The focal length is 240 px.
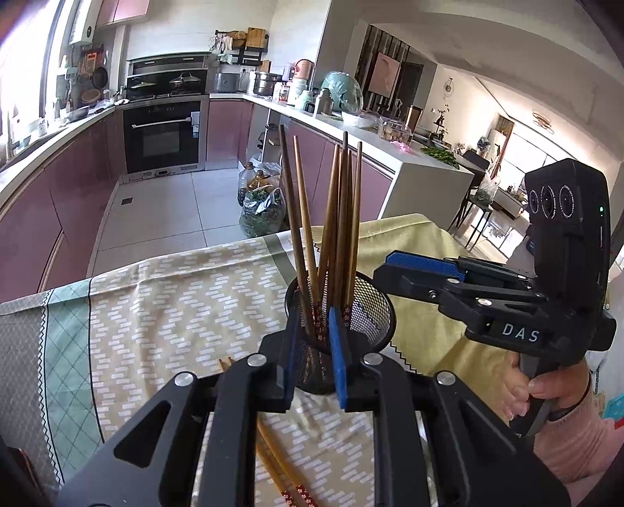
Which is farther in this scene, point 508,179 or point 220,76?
point 508,179

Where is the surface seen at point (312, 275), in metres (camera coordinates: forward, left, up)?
(0.196, 0.001, -0.018)

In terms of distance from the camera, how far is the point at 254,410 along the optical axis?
61mm

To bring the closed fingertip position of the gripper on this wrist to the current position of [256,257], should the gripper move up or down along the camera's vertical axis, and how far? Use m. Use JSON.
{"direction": "up", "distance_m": 0.029}

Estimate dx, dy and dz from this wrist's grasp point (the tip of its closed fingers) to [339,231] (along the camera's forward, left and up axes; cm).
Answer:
(6.8, -2.2, 5.3)

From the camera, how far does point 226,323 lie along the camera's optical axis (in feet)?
0.818

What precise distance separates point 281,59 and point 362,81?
5.251 feet

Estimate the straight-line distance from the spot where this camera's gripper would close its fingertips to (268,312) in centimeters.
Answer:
15.7

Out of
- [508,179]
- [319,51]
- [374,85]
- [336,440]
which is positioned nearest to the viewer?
[336,440]

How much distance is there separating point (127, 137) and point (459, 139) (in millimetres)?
6085

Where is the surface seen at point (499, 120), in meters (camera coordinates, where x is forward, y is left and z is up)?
(4.475, -5.246, 3.747)

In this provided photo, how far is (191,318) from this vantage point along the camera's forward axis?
0.241 m

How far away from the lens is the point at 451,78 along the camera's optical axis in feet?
10.740

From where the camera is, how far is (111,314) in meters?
0.205

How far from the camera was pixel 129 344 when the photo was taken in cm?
18.9

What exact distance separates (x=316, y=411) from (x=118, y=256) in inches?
60.97

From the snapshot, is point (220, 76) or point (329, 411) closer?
point (329, 411)

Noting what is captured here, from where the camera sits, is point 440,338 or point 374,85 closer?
point 440,338

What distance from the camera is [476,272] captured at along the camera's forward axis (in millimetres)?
149

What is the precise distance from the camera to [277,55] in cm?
179.3

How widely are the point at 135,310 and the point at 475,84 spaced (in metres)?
6.420

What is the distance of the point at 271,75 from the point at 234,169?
1.045 metres

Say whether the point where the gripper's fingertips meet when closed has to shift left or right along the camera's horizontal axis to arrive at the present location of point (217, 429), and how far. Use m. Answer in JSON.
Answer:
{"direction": "left", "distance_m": 0.025}

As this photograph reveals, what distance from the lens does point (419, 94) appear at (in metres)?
3.459

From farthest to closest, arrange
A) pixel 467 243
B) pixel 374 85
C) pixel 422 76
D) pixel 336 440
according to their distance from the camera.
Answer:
pixel 422 76, pixel 374 85, pixel 467 243, pixel 336 440

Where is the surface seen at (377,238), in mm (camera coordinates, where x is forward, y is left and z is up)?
(442, -120, 28)

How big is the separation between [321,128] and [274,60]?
176.4 cm
